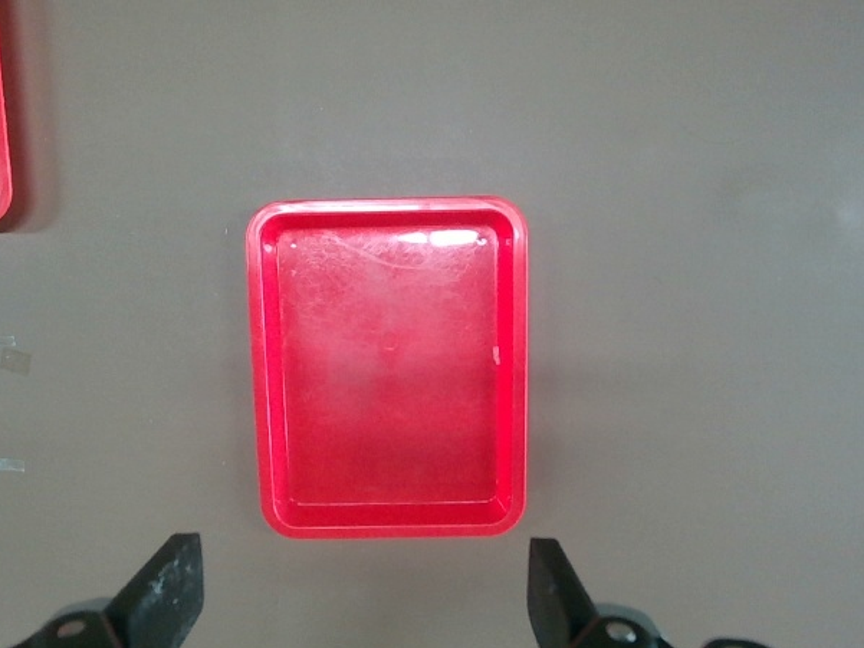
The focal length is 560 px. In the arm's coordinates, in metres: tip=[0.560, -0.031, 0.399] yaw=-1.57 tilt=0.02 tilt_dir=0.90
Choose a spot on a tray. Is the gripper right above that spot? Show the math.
Tray: at (390, 367)
Where the gripper would land: (400, 365)
Error right in the picture ≈ -0.010 m
Error up in the picture ≈ -0.001 m
Picture right, in the arm's axes = (cos(yaw), sin(yaw)) = (cos(-1.57), sin(-1.57)) = (0.001, -1.000)
Picture up, in the arm's axes = (-sin(yaw), cos(yaw)) = (1.000, 0.001)
Move = error right × picture right + error up × picture up = -0.010 × (0.001, -1.000) + (-0.001) × (1.000, 0.001) = (-0.001, 0.010) m
Target = tip + move = (0.560, -0.031) + (-0.001, 0.010) = (0.559, -0.021) m
Distance to move = √((-0.001)² + 0.010²) = 0.010 m
Lined up (within 0.02 m)? 0.010 < 0.02, so yes
